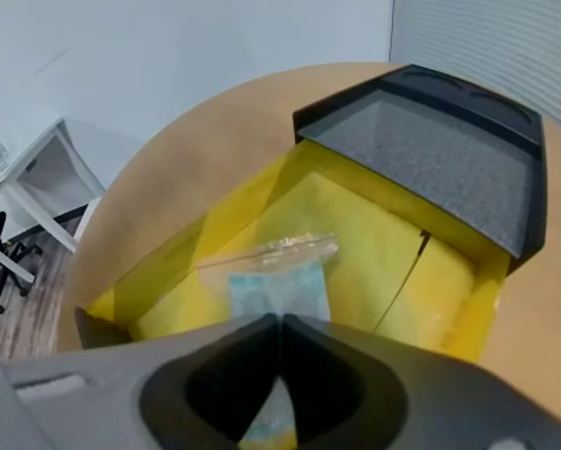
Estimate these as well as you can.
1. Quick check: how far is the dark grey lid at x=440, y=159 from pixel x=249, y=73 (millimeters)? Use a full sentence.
The dark grey lid at x=440, y=159 and pixel x=249, y=73 are 1285mm apart.
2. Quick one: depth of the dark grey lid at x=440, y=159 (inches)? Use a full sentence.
The camera sees the dark grey lid at x=440, y=159 at a depth of 5.8in.
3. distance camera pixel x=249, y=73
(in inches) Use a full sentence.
Pixel x=249, y=73 appears at a camera distance of 42.7in.
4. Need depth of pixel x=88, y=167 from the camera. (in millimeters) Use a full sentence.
Pixel x=88, y=167 is at a depth of 1249mm.
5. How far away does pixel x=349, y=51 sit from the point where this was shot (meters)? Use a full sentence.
Pixel x=349, y=51 lies at roughly 1.016m from the camera.
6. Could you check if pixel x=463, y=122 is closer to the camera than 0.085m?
nope
